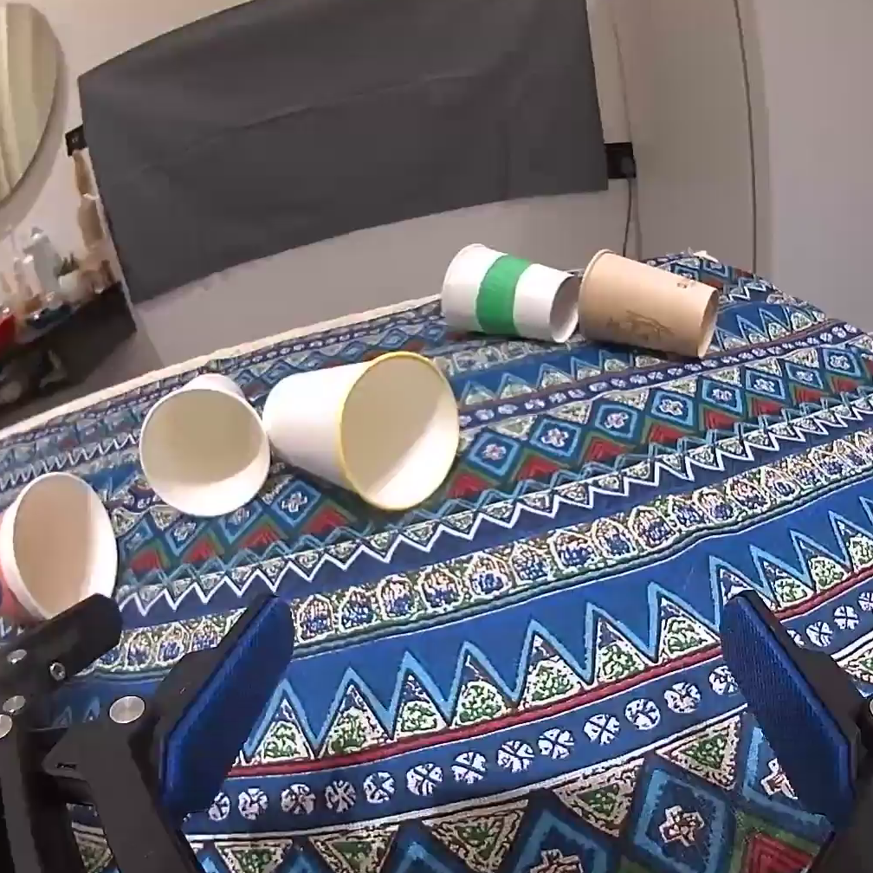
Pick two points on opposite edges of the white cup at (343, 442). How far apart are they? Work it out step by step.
Actual size ~ 9.7 cm
Edges: (279, 457), (458, 417)
Apparent size = sqrt((458 - 279)**2 + (457 - 417)**2) = 183 px
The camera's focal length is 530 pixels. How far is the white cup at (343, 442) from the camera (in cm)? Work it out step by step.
Distance from the camera = focal length * actual size / apparent size = 530 * 9.7 / 183 = 28.1 cm
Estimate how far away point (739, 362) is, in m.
0.340
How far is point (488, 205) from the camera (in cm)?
109.4
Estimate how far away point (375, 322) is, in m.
0.506
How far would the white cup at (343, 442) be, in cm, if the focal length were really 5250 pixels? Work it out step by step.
Distance from the camera = focal length * actual size / apparent size = 5250 * 9.7 / 183 = 278.3 cm
